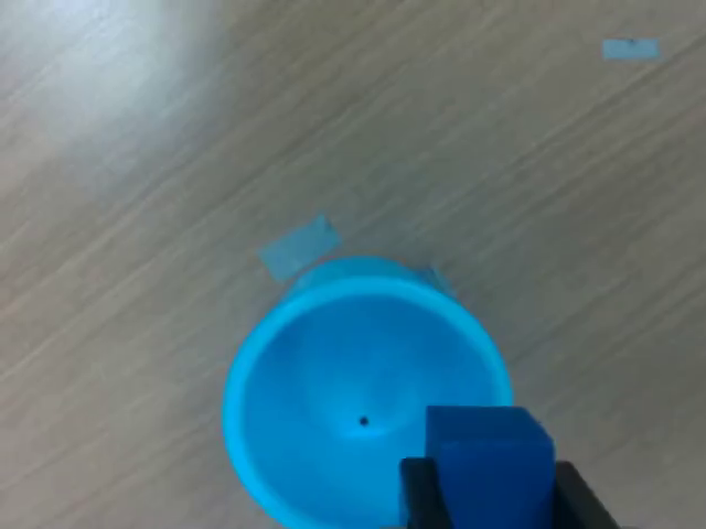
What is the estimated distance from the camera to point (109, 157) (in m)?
0.283

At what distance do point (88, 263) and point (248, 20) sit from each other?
123 mm

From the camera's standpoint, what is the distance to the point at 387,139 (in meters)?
0.285

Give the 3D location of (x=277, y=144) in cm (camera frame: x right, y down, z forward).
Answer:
(-3.1, -5.1, 28.4)

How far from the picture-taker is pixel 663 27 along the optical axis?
279mm

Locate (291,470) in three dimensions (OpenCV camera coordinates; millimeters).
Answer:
(-23, 77, 257)

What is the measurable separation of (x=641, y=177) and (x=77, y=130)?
0.782 feet

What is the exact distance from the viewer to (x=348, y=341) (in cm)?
29.8

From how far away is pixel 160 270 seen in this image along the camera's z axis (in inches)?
11.60

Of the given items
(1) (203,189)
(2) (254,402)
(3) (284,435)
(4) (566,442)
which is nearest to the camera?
(2) (254,402)

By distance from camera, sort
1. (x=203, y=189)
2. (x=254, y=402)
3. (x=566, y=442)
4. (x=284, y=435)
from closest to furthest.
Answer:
(x=254, y=402), (x=284, y=435), (x=203, y=189), (x=566, y=442)

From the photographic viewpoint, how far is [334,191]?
11.40 inches

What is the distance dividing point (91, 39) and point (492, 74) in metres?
0.163

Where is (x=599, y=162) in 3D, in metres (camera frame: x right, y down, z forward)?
(0.106, -0.045, 0.291)

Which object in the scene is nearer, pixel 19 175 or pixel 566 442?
pixel 19 175

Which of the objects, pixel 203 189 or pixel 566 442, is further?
pixel 566 442

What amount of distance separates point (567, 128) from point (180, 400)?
20.8 centimetres

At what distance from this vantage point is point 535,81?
282 mm

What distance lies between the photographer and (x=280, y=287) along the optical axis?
0.298 metres

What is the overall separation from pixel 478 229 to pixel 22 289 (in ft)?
0.653

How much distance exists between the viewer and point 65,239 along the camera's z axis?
29.0 centimetres

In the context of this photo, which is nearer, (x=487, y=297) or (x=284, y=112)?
(x=284, y=112)

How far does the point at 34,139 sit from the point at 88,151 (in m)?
0.022
